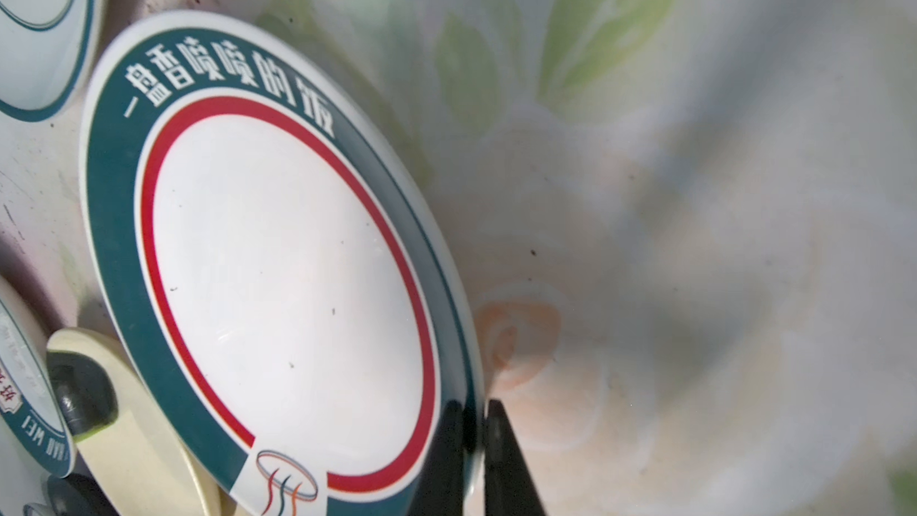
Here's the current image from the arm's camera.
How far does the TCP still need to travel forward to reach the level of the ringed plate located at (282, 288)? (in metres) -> roughly 0.050 metres
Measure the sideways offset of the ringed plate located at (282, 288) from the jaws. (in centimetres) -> 6.7 centimetres left
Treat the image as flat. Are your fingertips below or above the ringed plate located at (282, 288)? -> below
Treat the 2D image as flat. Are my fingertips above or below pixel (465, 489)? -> above
